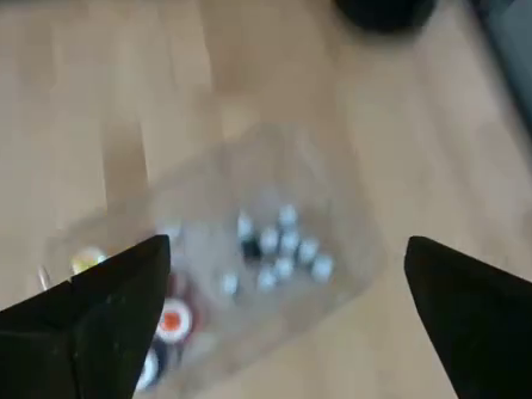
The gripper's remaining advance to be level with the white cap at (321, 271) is 243 mm.
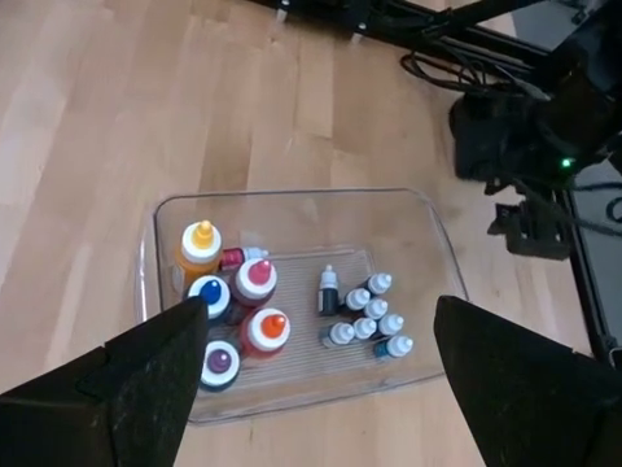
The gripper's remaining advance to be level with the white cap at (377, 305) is 243 mm.
